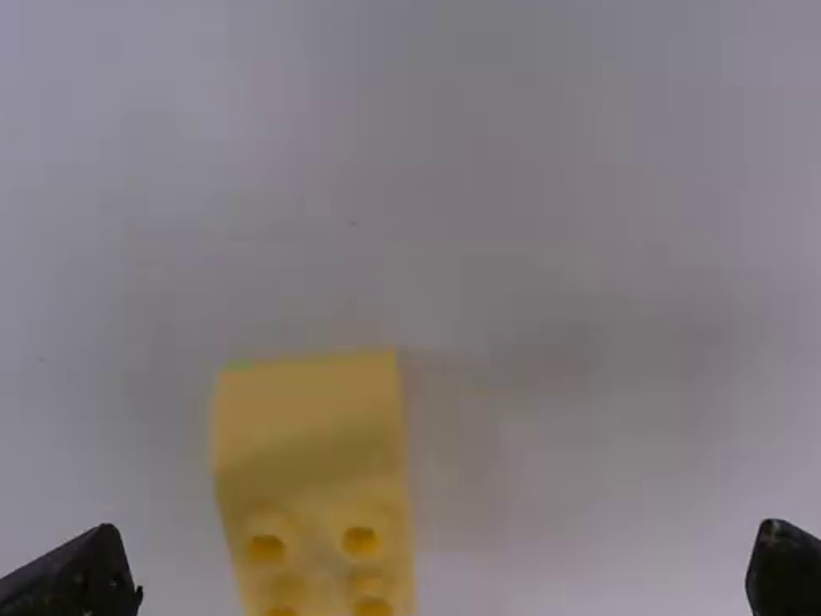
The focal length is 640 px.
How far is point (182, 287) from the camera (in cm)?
10.8
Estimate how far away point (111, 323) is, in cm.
11.0
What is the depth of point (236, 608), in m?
0.138
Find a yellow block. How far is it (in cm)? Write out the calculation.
Position in the image: (309, 483)
Edges: (217, 503), (408, 485)
Apparent size = √((408 - 217)² + (503 - 485)²) = 192 px
Real size ≈ 3.0 cm
Distance from the camera = focal length · real size / apparent size = 640 · 3.0 / 192 = 10.0 cm
